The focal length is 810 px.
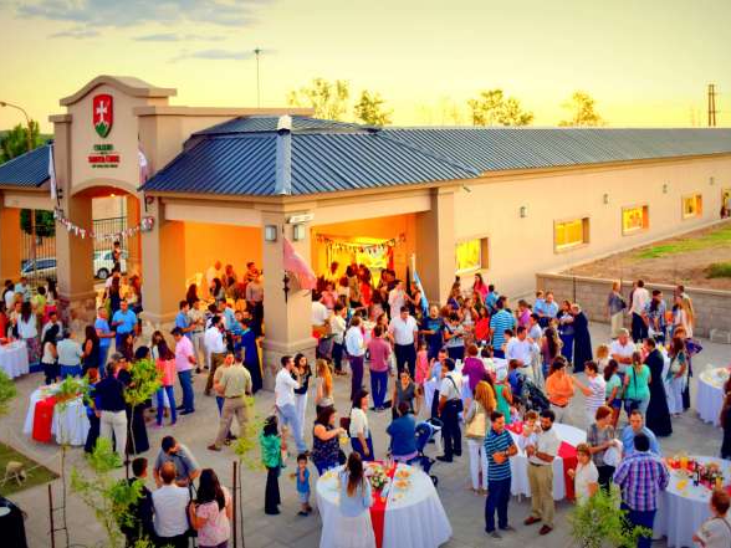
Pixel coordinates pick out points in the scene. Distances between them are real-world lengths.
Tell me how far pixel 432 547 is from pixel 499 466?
125 centimetres

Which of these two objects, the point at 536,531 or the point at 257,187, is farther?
the point at 257,187

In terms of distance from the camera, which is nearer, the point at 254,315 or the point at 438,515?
the point at 438,515

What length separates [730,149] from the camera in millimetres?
41512

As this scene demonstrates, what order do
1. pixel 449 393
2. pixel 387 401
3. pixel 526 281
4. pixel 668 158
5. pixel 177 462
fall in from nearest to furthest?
pixel 177 462, pixel 449 393, pixel 387 401, pixel 526 281, pixel 668 158

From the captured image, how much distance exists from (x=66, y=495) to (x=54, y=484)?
64 centimetres

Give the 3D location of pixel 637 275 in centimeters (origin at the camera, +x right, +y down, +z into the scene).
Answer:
(848, 4, 2516)

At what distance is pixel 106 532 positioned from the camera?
1043 cm

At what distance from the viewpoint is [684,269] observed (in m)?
26.0

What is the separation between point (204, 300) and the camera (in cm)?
2194

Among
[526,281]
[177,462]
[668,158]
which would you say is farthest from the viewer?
[668,158]

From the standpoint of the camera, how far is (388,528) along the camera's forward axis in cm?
929

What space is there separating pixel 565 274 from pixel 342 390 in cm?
1018

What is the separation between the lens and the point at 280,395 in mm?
12458

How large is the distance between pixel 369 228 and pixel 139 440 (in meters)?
11.8

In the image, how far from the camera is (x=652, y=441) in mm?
9492

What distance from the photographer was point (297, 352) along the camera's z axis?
16.6 meters

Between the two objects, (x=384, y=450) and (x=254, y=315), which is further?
(x=254, y=315)

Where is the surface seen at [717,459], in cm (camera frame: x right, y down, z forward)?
(461, 242, 1054)

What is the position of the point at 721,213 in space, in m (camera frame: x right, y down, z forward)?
(17.81, -3.05, 40.29)

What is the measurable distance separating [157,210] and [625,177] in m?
19.4

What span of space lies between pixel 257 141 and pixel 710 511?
13034 millimetres

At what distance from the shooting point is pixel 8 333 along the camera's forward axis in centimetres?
1872
